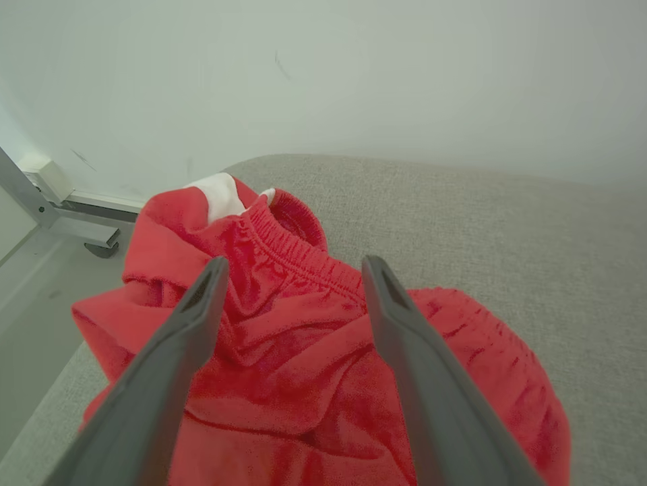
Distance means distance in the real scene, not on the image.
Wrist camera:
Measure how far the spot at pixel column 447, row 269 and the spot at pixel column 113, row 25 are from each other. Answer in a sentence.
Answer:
The actual distance between the spot at pixel column 447, row 269 and the spot at pixel column 113, row 25 is close to 50.3 cm.
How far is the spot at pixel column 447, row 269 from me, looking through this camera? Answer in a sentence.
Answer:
The spot at pixel column 447, row 269 has a depth from the camera of 23.5 cm.
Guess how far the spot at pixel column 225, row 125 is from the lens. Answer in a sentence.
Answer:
From where the picture was taken, the spot at pixel column 225, row 125 is about 47.3 cm away.
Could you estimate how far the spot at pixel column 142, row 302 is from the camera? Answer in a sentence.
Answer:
The z-distance from the camera to the spot at pixel column 142, row 302 is 15.0 cm.
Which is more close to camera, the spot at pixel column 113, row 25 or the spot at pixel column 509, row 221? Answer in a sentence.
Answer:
Weighing the spot at pixel column 113, row 25 against the spot at pixel column 509, row 221 for camera distance, the nearer is the spot at pixel column 509, row 221.
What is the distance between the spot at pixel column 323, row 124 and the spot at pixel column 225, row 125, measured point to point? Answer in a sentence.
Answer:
The Euclidean distance from the spot at pixel column 323, row 124 to the spot at pixel column 225, row 125 measures 14.7 cm.
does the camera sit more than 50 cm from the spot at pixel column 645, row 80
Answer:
No.
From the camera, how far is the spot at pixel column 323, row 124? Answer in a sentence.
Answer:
The distance between the lens and the spot at pixel column 323, row 124 is 43.9 cm.
